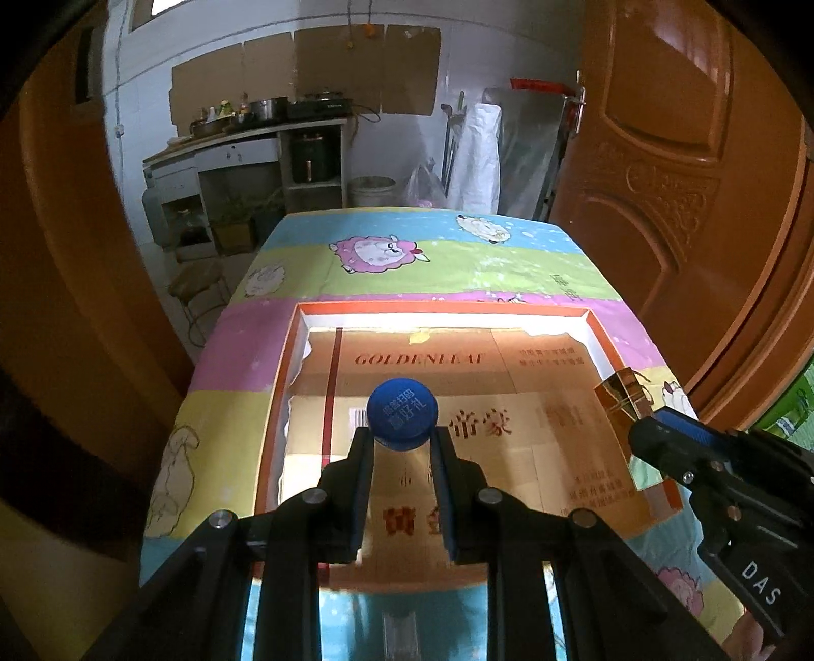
Query: the blue cap, width
In cm, please. Format: JSON
Result: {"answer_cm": 2.8}
Query: How far away does the blue cap sit from the point where this was shot, in cm? Format: JSON
Result: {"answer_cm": 12.2}
